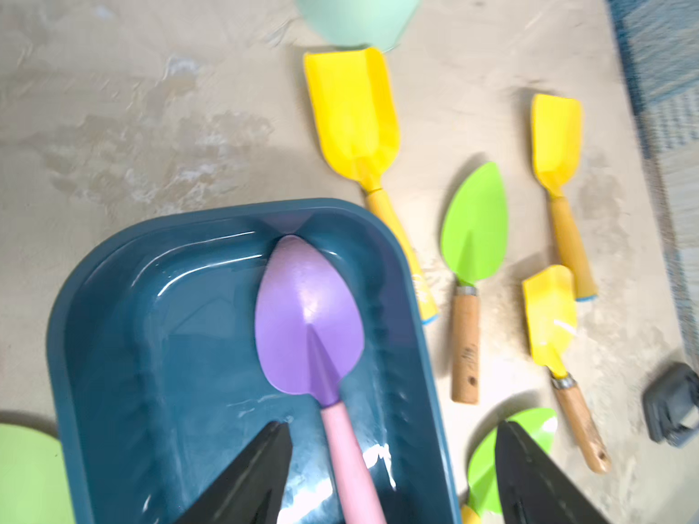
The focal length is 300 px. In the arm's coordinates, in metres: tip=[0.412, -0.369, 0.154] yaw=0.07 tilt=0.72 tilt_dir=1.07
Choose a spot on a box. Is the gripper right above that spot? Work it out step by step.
Box: at (96, 301)
Spot straight below the gripper: (316, 364)
Error right in the image: about -0.104 m
Error up in the image: about 0.040 m
Image right, in the arm's axes = (cos(yaw), sin(yaw)) = (cos(0.07), sin(0.07)) = (0.998, 0.070)
Image up, in the arm's axes = (-sin(yaw), cos(yaw)) = (-0.070, 0.998)
Move = error right * image right + error up * image up = -0.104 * (0.998, 0.070) + 0.040 * (-0.070, 0.998) = (-0.107, 0.033) m
New position = tip + move = (0.412, -0.369) + (-0.107, 0.033) = (0.305, -0.336) m
Distance to move = sqrt((-0.107)^2 + 0.033^2) = 0.112 m
Lined up (within 0.02 m)? 0.112 >= 0.02, so no
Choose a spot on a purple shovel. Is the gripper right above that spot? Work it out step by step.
Purple shovel: at (308, 319)
Spot straight below the gripper: (316, 364)
Error right in the image: about -0.007 m
Error up in the image: about 0.029 m
Image right, in the arm's axes = (cos(yaw), sin(yaw)) = (cos(0.07), sin(0.07)) = (0.998, 0.070)
Image up, in the arm's axes = (-sin(yaw), cos(yaw)) = (-0.070, 0.998)
Move = error right * image right + error up * image up = -0.007 * (0.998, 0.070) + 0.029 * (-0.070, 0.998) = (-0.009, 0.028) m
New position = tip + move = (0.412, -0.369) + (-0.009, 0.028) = (0.403, -0.341) m
Distance to move = sqrt((-0.009)^2 + 0.028^2) = 0.029 m
Lined up (within 0.02 m)? 0.029 >= 0.02, so no
